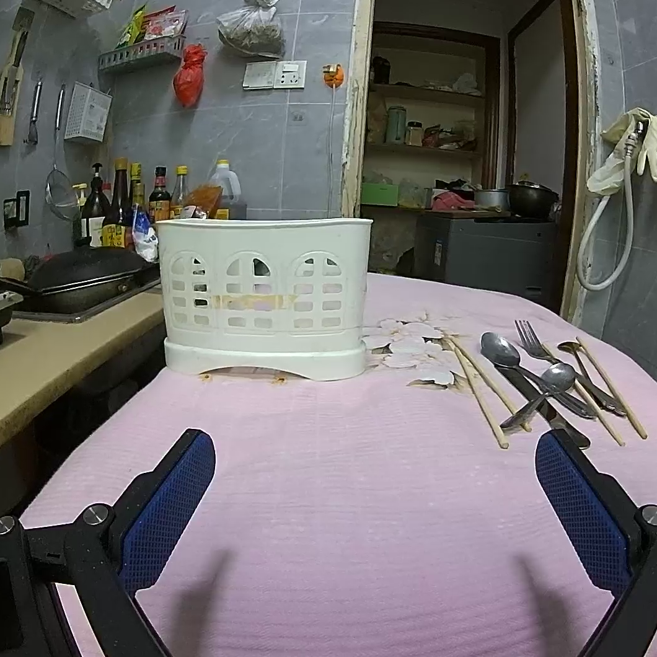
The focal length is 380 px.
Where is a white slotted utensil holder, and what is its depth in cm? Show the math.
Pixel: (266, 297)
Opposite edges: (264, 220), (264, 368)
Size in the image = 368 - 220 = 148 px
Real size ~ 11.8 cm
Distance from the camera = focal length * real size / size in the image = 380 * 11.8 / 148 = 30.3 cm
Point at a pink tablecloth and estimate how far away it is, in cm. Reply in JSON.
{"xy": [370, 501], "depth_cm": 17.7}
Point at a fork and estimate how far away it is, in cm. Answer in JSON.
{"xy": [531, 340], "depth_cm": 40.6}
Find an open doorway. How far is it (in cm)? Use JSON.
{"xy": [469, 154], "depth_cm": 214.0}
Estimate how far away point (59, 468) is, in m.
0.155
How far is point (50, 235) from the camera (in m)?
0.691
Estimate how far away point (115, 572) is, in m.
0.047
